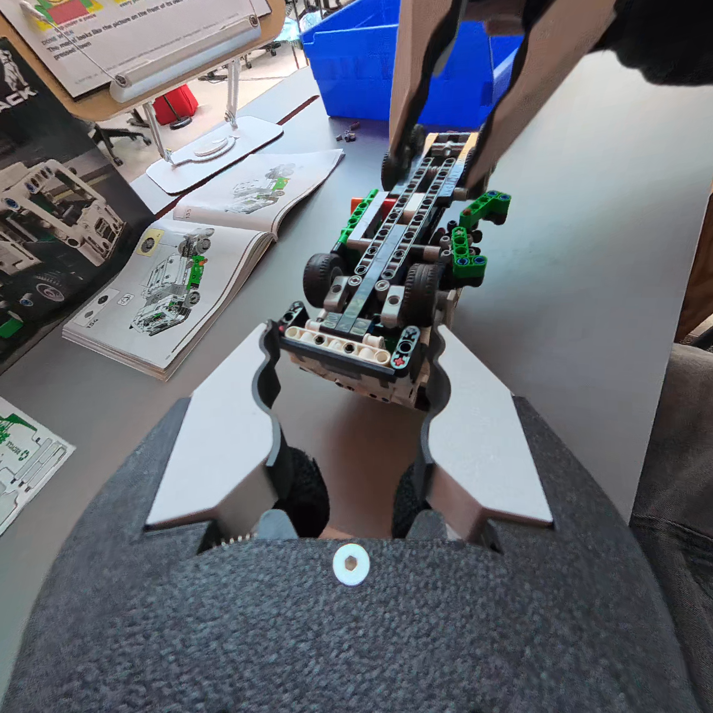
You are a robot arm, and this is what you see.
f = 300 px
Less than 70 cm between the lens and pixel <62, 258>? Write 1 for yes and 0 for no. 1
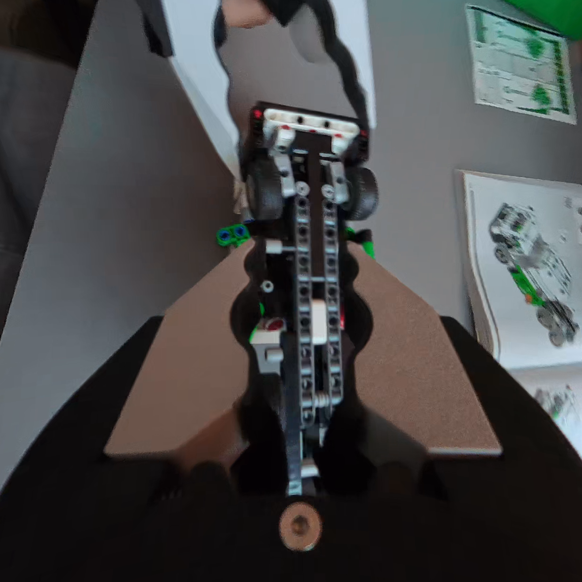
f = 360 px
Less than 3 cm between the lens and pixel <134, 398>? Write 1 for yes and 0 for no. 0
